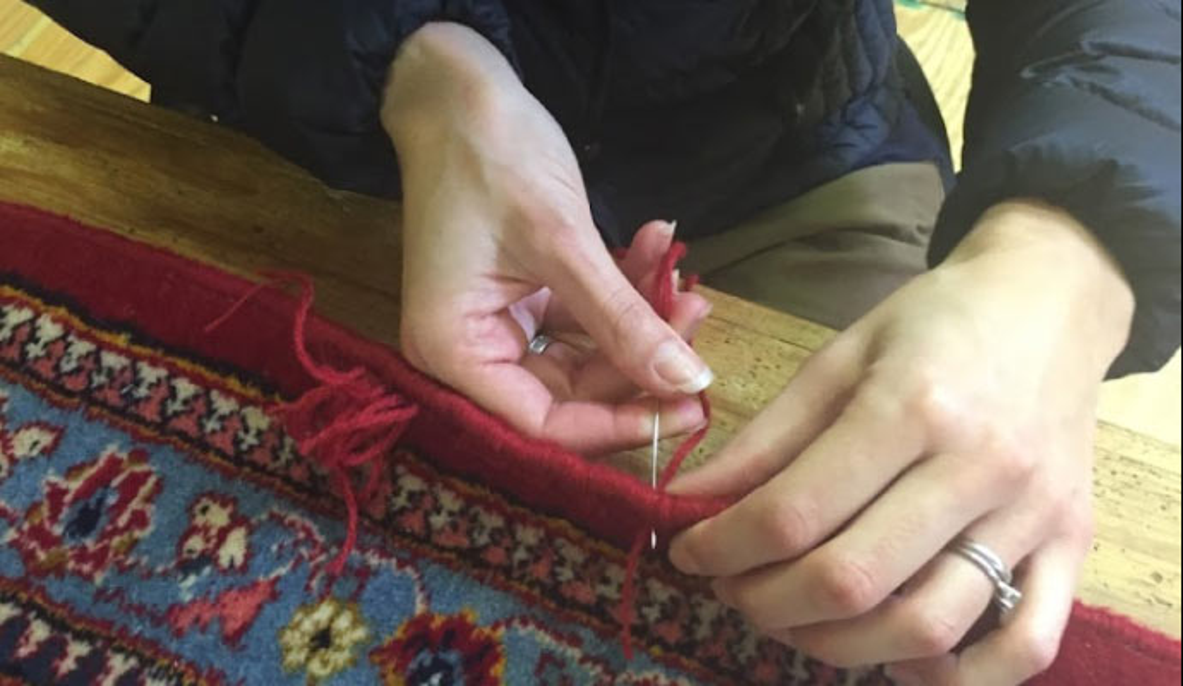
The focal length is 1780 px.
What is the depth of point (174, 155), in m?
0.661
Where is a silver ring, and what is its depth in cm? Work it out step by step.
Position in the image: (991, 571)
Edge pixels: (962, 537), (1017, 604)
Span in the image = √((1017 − 962)² + (604 − 537)²) = 87 px
Actual span ≈ 2.2 cm
Distance = focal length × actual span / span in the image = 1780 × 2.2 / 87 = 45.0 cm
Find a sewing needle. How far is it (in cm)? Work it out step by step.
Position in the image: (654, 465)
Edge pixels: (652, 549), (659, 403)
Span in the image = √((659 − 652)² + (549 − 403)²) = 146 px
Actual span ≈ 4.4 cm
Distance = focal length × actual span / span in the image = 1780 × 4.4 / 146 = 53.6 cm
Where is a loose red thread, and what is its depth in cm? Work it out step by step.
Position in the image: (676, 458)
Edge pixels: (628, 657), (683, 246)
Span in the image = √((683 − 628)² + (657 − 246)²) = 415 px
Actual span ≈ 12.8 cm
Distance = focal length × actual span / span in the image = 1780 × 12.8 / 415 = 54.9 cm
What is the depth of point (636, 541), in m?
0.542
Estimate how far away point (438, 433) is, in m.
0.566
